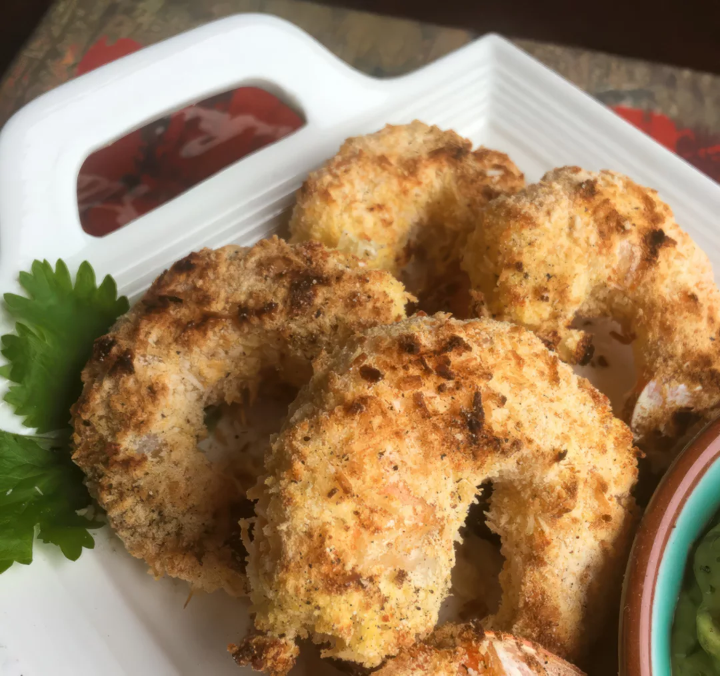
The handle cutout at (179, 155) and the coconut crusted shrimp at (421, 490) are 12.8 cm apart.
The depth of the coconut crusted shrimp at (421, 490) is 15.4 cm.
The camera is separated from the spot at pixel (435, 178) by 18.8 cm.
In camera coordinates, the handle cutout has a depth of 25.1 cm.
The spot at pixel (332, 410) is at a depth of 15.5 cm.
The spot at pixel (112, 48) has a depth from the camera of 26.3 cm.
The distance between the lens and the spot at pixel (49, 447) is 17.6 cm.
